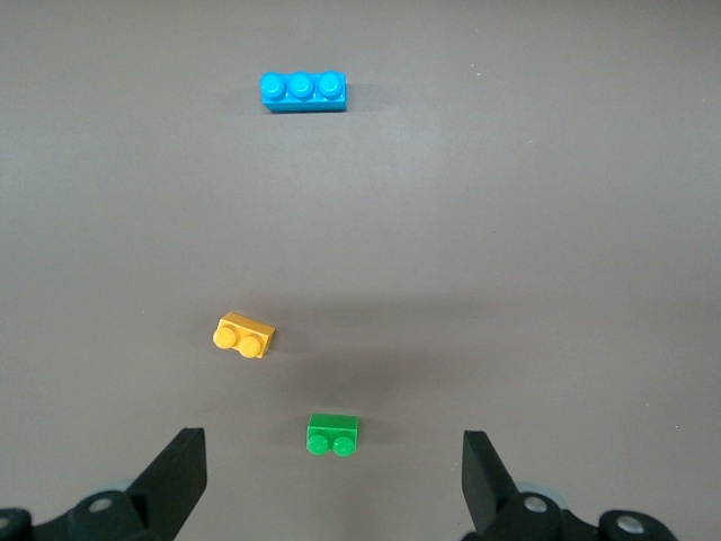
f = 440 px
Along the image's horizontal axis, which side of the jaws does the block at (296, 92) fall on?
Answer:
left
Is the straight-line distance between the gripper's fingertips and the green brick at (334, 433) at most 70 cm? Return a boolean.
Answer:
true
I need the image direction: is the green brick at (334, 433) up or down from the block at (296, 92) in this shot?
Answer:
down
